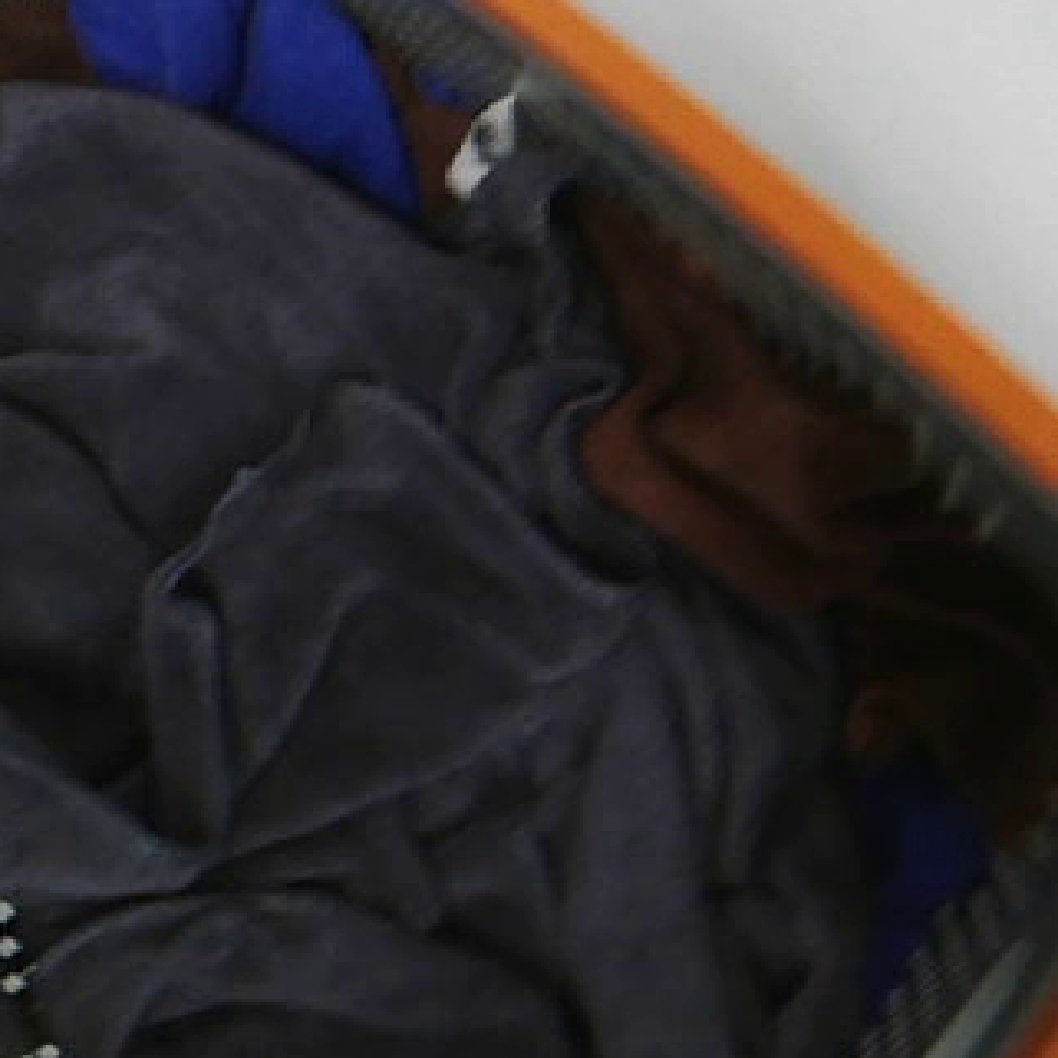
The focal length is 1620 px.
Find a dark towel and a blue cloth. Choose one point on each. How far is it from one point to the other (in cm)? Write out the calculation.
Dark towel: pixel (413, 825), depth: about 41.5 cm
Blue cloth: pixel (192, 14), depth: about 41.8 cm
Difference across the image: about 21.5 cm
Depth difference = 41.8 - 41.5 = 0.3 cm
Total distance = sqrt(difference across the image^2 + depth difference^2) = sqrt(21.5^2 + 0.3^2) = 21.5 cm
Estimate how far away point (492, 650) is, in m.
0.418
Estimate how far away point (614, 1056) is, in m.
0.360
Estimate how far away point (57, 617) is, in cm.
43.3
